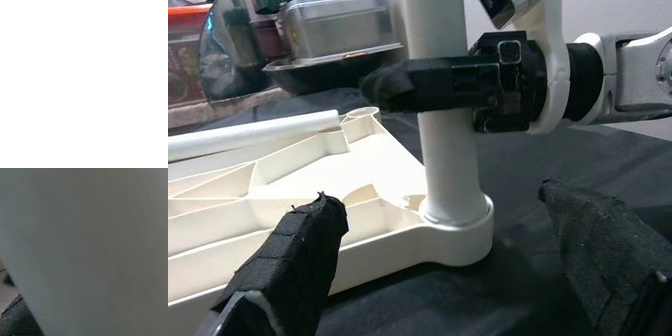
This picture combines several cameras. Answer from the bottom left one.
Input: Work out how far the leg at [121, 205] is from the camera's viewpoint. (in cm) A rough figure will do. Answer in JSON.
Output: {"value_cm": 5}
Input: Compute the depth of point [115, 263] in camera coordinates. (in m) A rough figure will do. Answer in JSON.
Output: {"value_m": 0.06}
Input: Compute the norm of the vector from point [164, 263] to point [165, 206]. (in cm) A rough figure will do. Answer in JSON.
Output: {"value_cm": 1}
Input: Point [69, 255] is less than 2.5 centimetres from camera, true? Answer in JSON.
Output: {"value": false}
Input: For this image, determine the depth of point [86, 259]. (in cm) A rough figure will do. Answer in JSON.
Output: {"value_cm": 6}
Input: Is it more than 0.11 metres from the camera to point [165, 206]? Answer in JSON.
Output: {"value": false}
